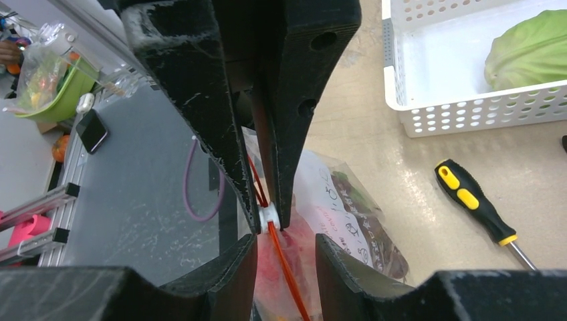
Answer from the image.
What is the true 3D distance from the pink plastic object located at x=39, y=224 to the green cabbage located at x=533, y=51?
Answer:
37.3 inches.
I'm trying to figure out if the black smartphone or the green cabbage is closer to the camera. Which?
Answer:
The green cabbage.
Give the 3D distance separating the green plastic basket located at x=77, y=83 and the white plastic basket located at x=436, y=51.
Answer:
40.9 inches.
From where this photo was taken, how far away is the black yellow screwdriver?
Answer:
12.2 inches.
